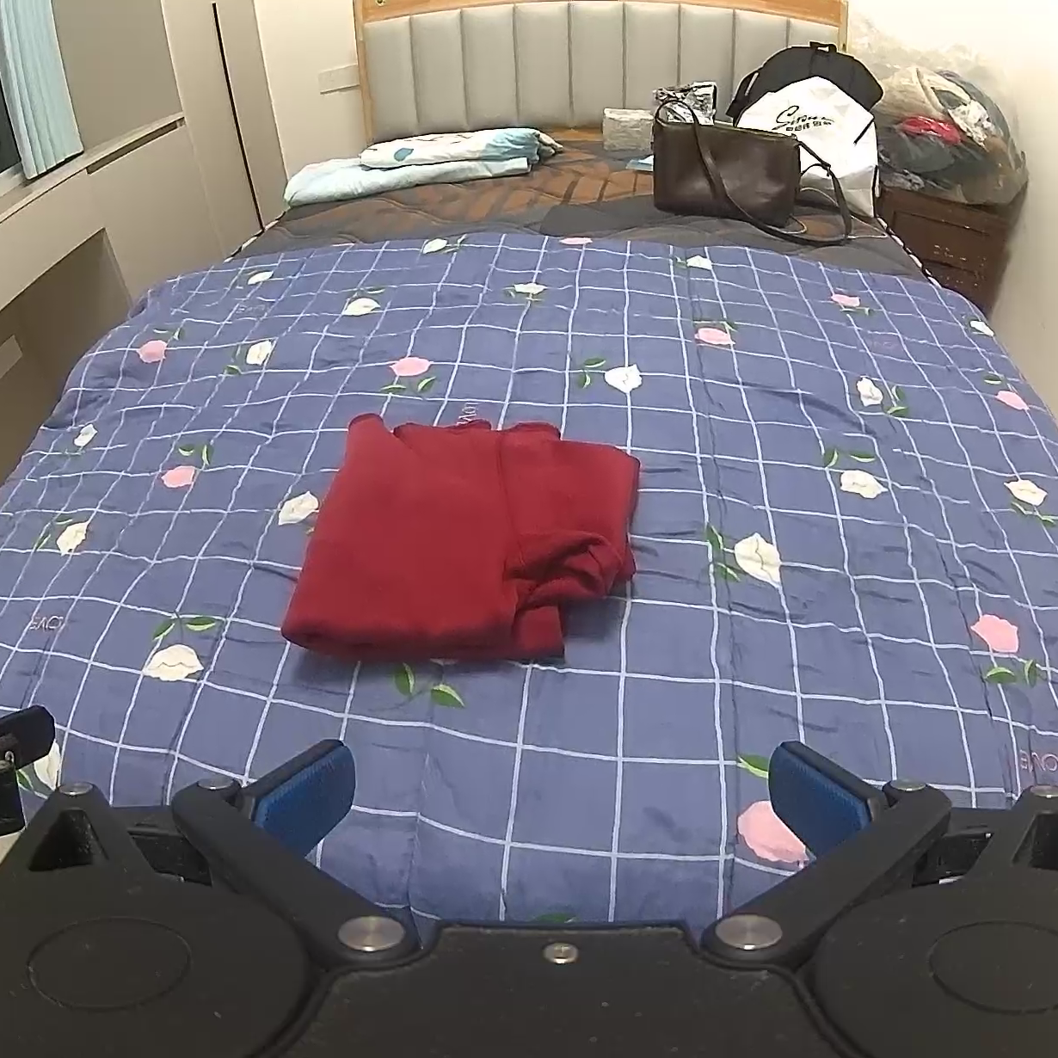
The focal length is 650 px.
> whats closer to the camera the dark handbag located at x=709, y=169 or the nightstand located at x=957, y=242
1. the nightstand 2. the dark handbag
2
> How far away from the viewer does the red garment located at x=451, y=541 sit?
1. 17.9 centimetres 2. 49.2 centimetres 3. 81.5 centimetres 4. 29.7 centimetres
2
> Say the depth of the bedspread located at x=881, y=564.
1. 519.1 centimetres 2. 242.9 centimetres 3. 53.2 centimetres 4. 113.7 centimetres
3
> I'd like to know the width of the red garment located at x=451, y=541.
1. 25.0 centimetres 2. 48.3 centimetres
1
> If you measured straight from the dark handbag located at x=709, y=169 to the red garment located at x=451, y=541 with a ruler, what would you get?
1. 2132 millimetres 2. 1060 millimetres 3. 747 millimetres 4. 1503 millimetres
2
